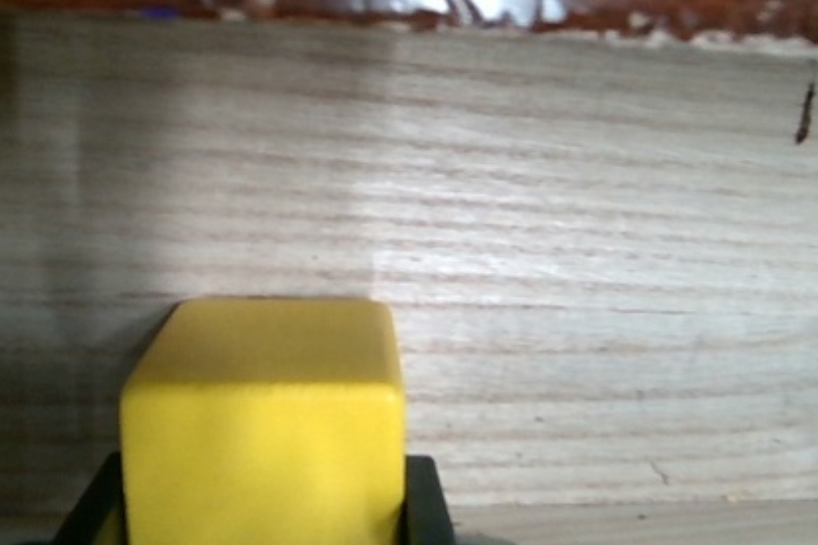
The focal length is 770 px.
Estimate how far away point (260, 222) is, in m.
0.175
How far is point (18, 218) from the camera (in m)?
0.167
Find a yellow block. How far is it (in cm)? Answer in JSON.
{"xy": [262, 456], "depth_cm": 13.0}
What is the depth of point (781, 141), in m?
0.192
